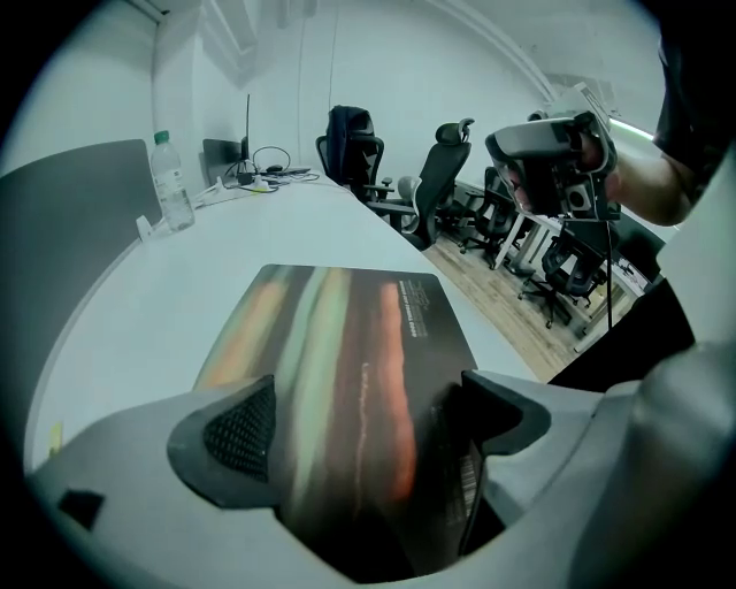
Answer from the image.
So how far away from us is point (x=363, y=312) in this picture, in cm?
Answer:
Approx. 15.0 centimeters
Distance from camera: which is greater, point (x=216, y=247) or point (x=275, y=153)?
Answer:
Point (x=275, y=153)
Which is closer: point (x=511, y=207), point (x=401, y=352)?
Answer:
Point (x=401, y=352)
